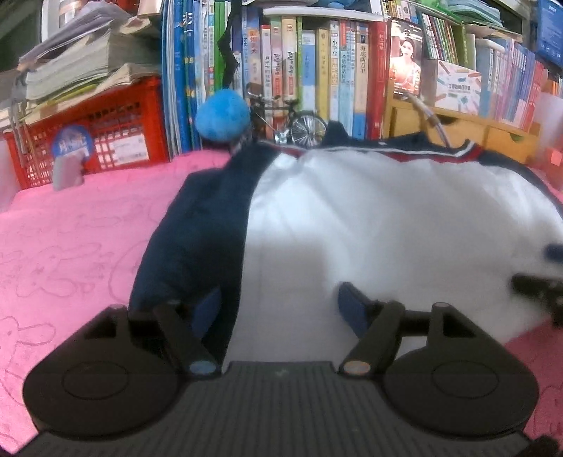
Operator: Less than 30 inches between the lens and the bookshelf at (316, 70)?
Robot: Yes
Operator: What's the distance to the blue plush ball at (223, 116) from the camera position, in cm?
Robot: 31.1 centimetres
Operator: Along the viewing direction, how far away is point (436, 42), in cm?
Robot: 35.4 centimetres
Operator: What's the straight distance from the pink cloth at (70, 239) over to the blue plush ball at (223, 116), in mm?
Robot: 237 millimetres
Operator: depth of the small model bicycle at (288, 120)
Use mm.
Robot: 385 millimetres
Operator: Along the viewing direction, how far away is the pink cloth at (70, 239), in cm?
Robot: 21.0 centimetres
